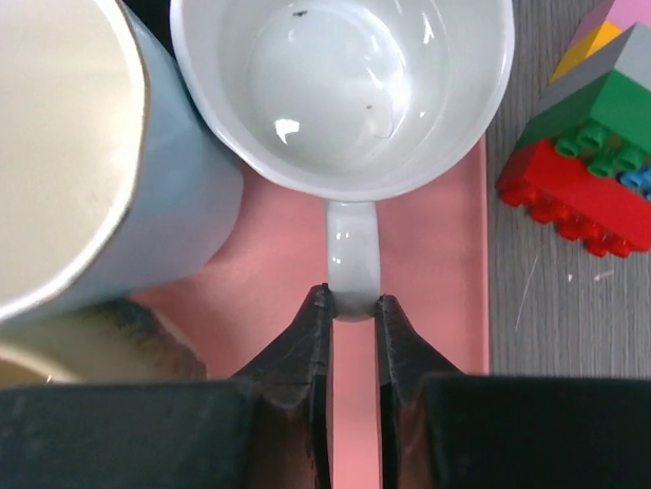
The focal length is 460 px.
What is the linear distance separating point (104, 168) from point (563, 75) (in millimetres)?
189

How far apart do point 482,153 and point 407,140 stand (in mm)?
75

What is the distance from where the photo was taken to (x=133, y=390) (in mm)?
35

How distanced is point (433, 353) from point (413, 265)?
11.8 centimetres

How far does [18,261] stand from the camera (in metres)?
0.096

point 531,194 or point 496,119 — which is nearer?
point 531,194

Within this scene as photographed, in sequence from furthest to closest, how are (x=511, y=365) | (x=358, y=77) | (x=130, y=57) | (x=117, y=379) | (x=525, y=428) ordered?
(x=511, y=365), (x=358, y=77), (x=117, y=379), (x=130, y=57), (x=525, y=428)

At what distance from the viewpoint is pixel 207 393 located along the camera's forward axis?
34 millimetres

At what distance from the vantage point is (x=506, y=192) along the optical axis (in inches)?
7.85

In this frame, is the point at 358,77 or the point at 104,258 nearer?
the point at 104,258

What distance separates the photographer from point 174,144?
104mm

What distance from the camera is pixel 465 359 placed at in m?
0.205

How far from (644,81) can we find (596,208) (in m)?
0.052

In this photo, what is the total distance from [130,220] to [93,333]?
0.054 metres

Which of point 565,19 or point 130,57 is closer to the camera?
point 130,57

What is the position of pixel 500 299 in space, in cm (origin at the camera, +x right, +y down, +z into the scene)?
(8.3, 2.6, 21.0)

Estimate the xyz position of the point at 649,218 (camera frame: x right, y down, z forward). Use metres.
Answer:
(0.137, -0.011, 0.180)

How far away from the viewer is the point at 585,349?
210 mm

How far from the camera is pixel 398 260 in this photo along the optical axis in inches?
8.14

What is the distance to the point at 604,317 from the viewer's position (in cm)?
21.0

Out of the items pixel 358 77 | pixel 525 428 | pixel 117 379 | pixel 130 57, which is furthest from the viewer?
pixel 358 77

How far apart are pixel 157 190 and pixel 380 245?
0.401 ft

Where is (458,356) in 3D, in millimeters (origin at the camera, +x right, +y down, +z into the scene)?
(62, 52, 206)
